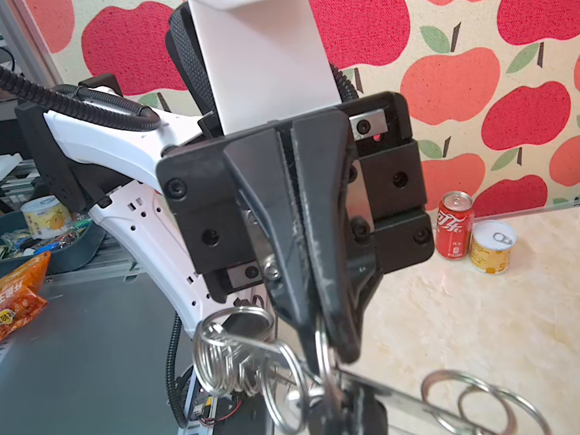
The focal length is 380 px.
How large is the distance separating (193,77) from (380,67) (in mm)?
485

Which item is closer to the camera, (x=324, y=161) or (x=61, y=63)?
(x=324, y=161)

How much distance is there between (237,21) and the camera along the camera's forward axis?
0.14 m

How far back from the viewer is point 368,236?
0.14 metres

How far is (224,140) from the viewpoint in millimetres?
142

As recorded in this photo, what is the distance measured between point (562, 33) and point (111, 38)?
0.76m

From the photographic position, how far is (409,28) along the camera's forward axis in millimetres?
590

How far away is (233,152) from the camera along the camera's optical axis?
13.3 centimetres

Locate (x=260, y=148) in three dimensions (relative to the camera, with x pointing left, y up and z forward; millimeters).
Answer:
(9, 22, 129)

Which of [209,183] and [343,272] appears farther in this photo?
[209,183]

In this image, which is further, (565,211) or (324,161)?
(565,211)

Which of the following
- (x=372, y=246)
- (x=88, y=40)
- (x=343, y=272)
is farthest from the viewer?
(x=88, y=40)

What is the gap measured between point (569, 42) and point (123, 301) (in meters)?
0.94

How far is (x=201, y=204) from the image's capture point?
14.8cm

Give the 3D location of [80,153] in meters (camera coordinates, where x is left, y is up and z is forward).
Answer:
(0.188, 0.057, 0.381)

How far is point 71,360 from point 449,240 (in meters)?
0.68

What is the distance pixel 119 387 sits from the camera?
65.1 cm

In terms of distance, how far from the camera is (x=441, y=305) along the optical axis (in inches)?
24.69

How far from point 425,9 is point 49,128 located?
535mm

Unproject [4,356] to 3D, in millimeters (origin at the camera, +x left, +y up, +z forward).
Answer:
(471, -216, 741)

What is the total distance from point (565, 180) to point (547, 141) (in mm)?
127

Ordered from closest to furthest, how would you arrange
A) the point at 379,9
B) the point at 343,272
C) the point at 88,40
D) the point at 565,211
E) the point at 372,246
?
the point at 343,272 → the point at 372,246 → the point at 379,9 → the point at 88,40 → the point at 565,211

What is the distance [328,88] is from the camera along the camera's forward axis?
15.6cm
